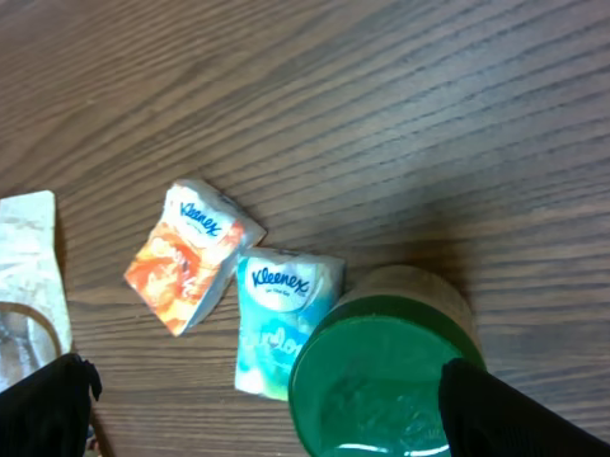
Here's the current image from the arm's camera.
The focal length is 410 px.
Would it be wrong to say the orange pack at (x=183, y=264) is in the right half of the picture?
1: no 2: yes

2: yes

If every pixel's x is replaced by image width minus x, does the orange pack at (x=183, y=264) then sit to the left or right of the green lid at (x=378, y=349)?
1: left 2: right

2: right

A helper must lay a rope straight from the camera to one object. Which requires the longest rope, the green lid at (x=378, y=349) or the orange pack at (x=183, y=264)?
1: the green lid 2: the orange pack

2: the orange pack

